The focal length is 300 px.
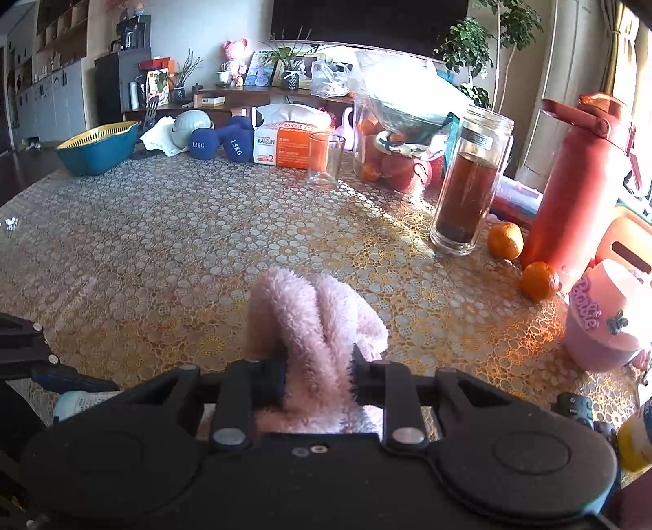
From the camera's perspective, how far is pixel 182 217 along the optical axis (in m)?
0.35

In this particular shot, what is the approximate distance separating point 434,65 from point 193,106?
1.56m

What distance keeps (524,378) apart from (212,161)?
1.861 feet

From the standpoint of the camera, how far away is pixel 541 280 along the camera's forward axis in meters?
0.28

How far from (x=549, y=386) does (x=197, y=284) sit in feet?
1.11

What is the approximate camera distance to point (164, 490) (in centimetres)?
3.8

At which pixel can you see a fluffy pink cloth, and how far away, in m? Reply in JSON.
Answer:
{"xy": [310, 322], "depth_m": 0.111}

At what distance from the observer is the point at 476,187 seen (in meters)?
0.30

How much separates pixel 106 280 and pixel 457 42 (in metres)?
1.73

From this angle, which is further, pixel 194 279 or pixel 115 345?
pixel 194 279

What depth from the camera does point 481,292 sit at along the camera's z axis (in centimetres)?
29.7

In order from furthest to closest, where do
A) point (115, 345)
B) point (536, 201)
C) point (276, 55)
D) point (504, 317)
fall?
point (276, 55) → point (536, 201) → point (504, 317) → point (115, 345)

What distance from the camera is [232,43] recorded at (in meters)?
1.58

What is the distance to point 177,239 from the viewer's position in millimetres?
315

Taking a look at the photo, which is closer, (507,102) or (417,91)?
(417,91)

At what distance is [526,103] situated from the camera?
117.0 cm

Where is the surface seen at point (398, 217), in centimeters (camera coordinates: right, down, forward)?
(10.9, -8.4, 40.6)

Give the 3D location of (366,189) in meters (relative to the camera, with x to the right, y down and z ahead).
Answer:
(0.075, -0.140, 0.465)
